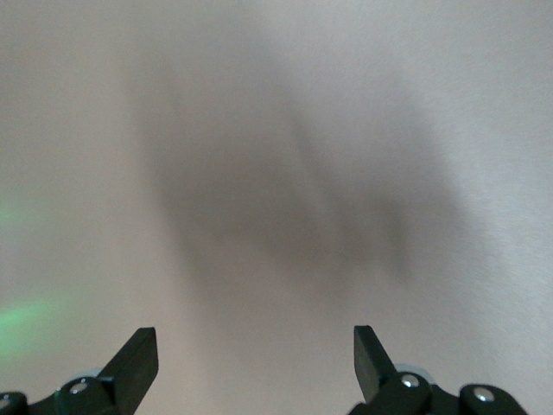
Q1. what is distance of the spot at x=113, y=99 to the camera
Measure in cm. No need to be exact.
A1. 31

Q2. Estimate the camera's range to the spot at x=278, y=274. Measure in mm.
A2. 243

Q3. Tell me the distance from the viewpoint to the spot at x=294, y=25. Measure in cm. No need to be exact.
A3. 24

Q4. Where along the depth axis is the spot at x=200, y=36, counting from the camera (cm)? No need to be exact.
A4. 27

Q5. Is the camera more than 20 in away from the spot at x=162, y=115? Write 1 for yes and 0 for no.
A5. 0

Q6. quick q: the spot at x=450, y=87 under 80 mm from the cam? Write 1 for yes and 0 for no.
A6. 0

